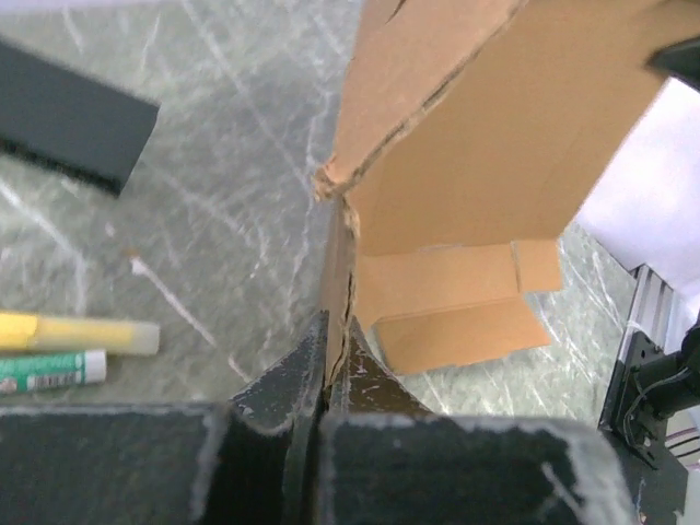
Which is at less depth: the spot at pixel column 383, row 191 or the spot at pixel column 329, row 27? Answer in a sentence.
The closer one is the spot at pixel column 383, row 191.
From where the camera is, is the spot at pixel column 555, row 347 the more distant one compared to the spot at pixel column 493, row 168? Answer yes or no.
Yes.
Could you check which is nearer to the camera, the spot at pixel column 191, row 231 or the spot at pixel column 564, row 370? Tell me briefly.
the spot at pixel column 191, row 231
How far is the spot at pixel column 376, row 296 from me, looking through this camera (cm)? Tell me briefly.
Estimated at 44.7cm.
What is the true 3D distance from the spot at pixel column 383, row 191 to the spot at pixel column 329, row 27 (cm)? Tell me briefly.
Somewhere around 45.1cm.
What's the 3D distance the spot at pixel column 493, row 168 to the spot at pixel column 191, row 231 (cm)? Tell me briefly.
Somewhere around 26.6cm.
